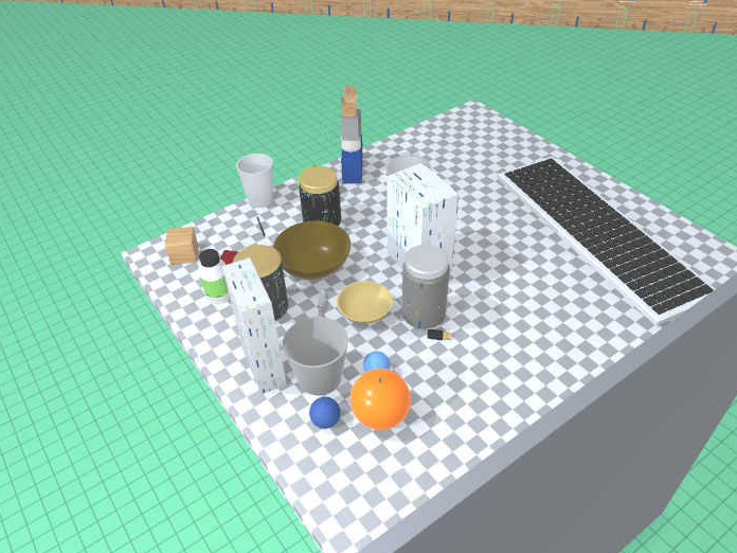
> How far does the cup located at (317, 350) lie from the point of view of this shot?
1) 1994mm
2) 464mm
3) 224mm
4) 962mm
4)
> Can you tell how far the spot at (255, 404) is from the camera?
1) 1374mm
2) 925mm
2)
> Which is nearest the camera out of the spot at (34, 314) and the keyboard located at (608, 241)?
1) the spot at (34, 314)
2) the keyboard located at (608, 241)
2)
